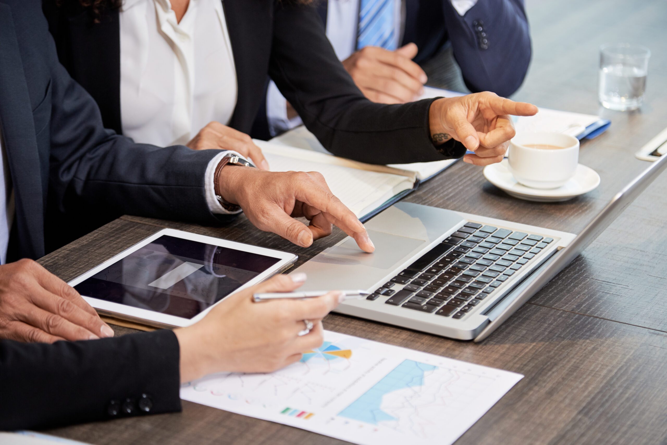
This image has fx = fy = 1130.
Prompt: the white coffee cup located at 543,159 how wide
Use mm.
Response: I'd say 91 mm.

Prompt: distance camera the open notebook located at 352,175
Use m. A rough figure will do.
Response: Depth: 1.59 m.

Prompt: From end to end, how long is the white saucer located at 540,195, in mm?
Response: It comes to about 150 mm.

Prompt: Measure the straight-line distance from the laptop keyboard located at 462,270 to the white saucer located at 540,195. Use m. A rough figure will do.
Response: Looks like 0.25 m.

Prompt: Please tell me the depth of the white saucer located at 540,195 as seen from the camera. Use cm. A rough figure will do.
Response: It's 147 cm away.

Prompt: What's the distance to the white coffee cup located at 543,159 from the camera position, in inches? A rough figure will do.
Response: Roughly 57 in from the viewpoint.

